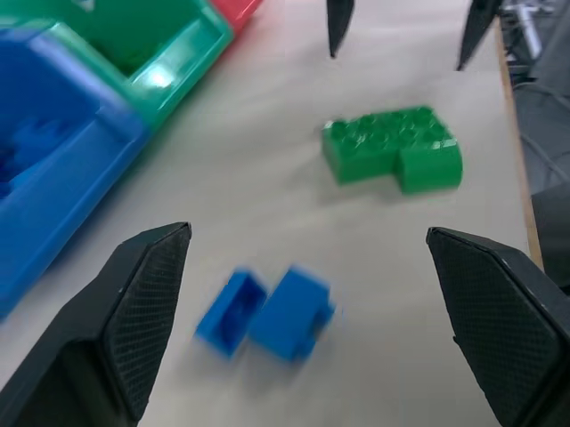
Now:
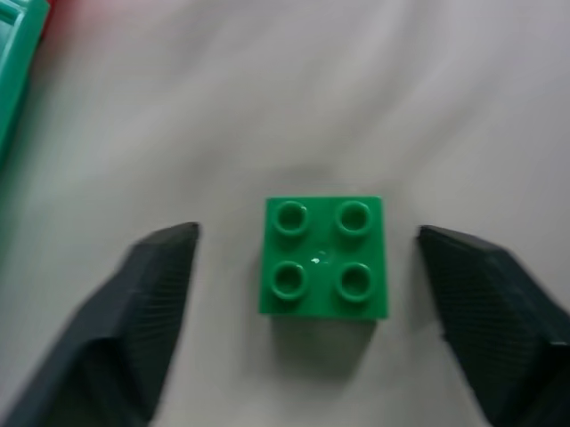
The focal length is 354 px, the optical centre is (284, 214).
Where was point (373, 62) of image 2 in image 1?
[410, 88]
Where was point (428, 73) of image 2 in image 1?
[437, 97]
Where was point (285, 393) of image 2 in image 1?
[323, 198]
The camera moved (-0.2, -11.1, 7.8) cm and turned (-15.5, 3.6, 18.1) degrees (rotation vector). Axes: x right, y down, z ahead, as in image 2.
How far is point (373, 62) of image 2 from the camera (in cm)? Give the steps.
Match in image 1: (410, 88)
Lens distortion: small
Corrected for the turn = (410, 88) rotated by (15.5, -3.6, -18.1) degrees = (336, -66)
Parallax in y = -66 - 62 = -128 px
Pixels from centre = -66 - 214 = -280 px
Depth = (focal length * move down - pixels from centre * move ahead) / parallax = (354 * (-11.1) - (-280) * 7.8) / (-128) = (-3929.4 - (-2184)) / (-128) = -1745.4 / (-128) = 13.6 cm
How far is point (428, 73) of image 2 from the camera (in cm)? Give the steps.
Match in image 1: (437, 97)
Lens distortion: small
Corrected for the turn = (437, 97) rotated by (15.5, -3.6, -18.1) degrees = (368, -64)
Parallax in y = -64 - 73 = -137 px
Pixels from centre = -64 - 214 = -278 px
Depth = (focal length * move down - pixels from centre * move ahead) / parallax = (354 * (-11.1) - (-278) * 7.8) / (-137) = (-3929.4 - (-2168.4)) / (-137) = -1761 / (-137) = 12.9 cm
